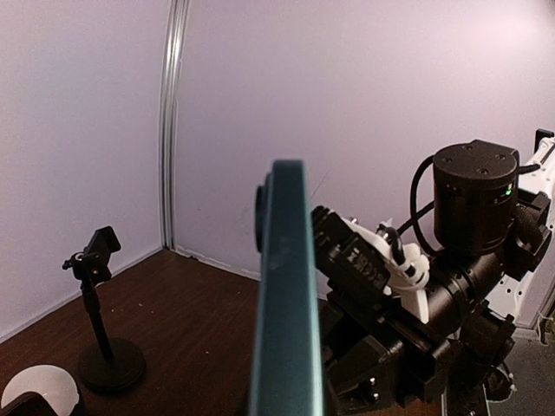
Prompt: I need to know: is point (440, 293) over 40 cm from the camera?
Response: No.

